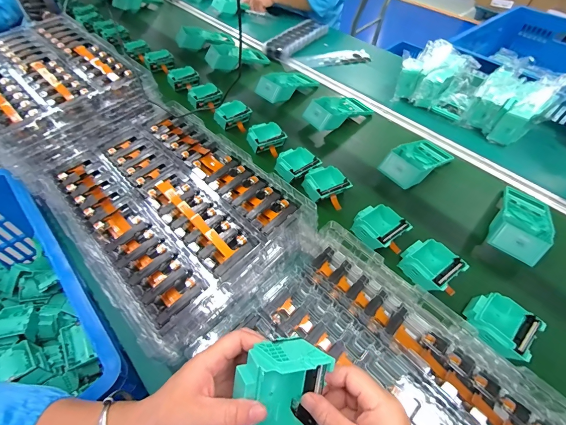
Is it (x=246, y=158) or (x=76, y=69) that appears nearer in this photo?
(x=246, y=158)

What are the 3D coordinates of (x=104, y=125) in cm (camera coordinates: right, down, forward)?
(-32.2, -15.8, 51.1)

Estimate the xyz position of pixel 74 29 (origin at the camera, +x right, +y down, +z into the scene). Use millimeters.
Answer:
(-465, -408, 633)

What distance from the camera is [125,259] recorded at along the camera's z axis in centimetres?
36.9

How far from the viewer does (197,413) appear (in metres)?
0.231

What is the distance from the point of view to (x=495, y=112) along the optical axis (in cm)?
68.2

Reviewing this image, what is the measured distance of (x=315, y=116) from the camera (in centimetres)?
68.5

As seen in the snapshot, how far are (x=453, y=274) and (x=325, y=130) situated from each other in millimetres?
419

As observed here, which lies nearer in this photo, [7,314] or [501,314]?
[501,314]

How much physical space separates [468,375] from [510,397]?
5.0cm

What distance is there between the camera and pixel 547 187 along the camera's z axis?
74.9cm

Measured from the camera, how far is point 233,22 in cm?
115.6

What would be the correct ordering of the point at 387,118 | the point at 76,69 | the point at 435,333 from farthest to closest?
the point at 387,118 > the point at 76,69 > the point at 435,333

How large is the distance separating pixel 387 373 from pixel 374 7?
7.005 ft

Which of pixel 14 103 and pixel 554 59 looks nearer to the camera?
pixel 14 103

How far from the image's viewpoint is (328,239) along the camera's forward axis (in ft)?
1.458

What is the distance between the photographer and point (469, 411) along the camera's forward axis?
311 millimetres

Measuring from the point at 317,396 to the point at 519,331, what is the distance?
0.344 meters

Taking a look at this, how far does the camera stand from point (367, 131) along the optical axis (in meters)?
0.765

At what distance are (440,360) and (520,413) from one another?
9.1 centimetres

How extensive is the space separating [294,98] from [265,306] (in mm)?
614

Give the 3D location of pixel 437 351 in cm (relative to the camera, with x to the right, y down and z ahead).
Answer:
(20.0, 18.0, 36.7)

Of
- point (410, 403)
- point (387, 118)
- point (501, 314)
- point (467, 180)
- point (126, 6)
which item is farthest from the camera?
point (126, 6)
